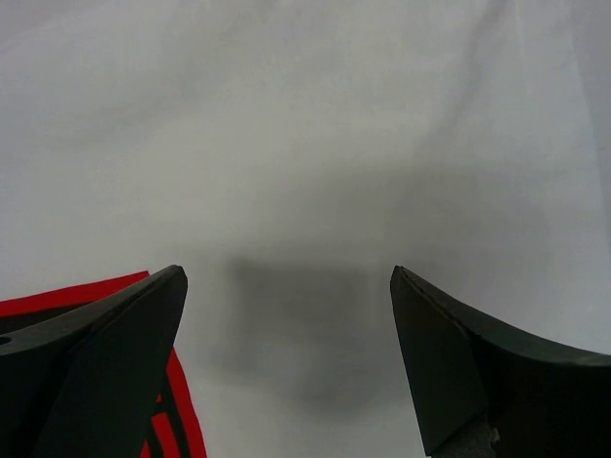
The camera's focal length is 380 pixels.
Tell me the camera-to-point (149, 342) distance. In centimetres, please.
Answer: ~11.3 cm.
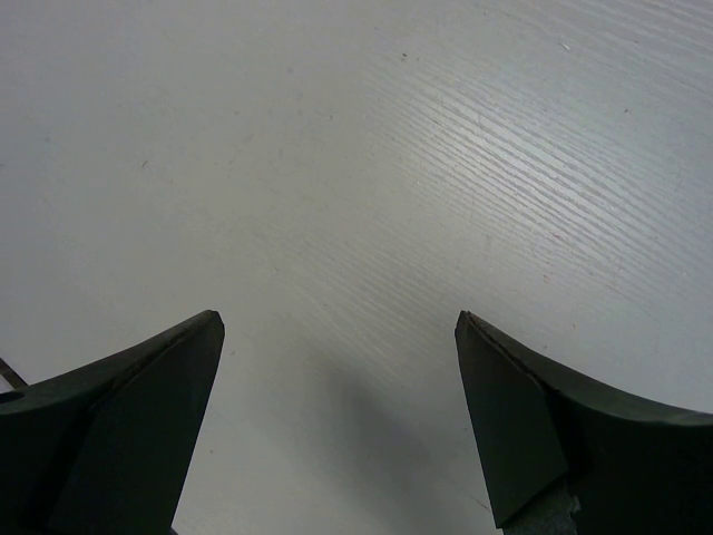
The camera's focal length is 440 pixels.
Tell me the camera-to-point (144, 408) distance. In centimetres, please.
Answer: ~9.5 cm.
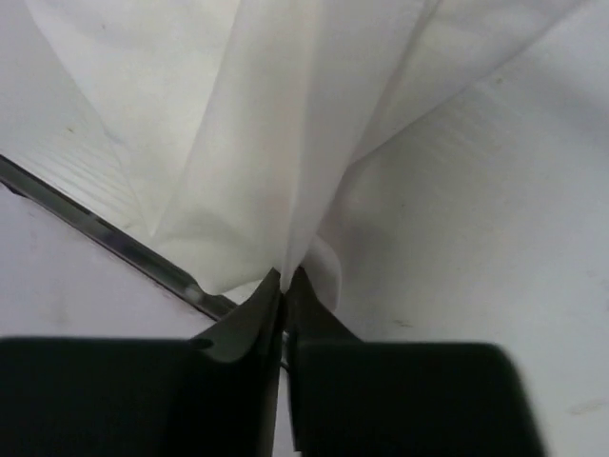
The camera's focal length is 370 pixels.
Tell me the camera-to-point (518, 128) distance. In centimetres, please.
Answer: ~10.2 cm.
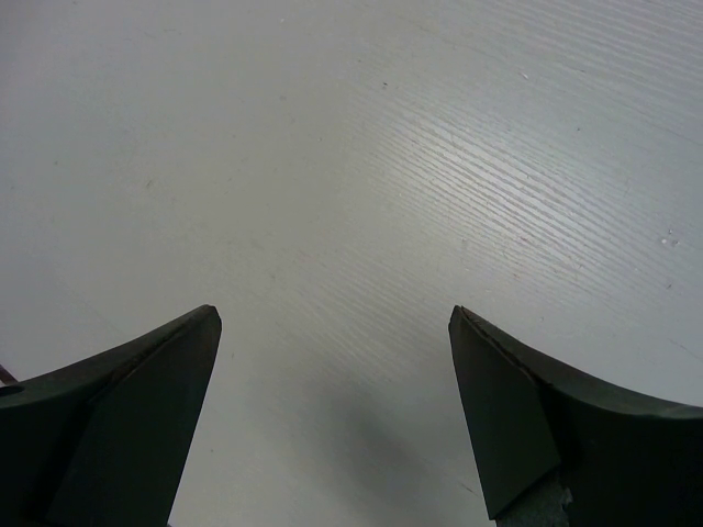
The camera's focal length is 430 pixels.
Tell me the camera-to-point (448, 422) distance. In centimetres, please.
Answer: ~25.3 cm.
